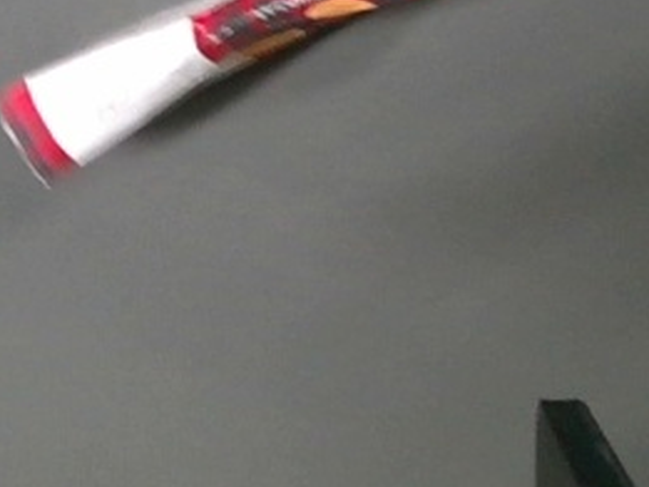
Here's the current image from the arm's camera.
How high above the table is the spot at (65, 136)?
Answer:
0.105 meters
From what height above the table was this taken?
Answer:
0.470 meters
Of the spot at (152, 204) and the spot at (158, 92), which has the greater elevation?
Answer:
the spot at (158, 92)
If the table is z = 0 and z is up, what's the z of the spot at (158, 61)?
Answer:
0.107 meters
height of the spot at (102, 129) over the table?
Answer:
0.105 meters
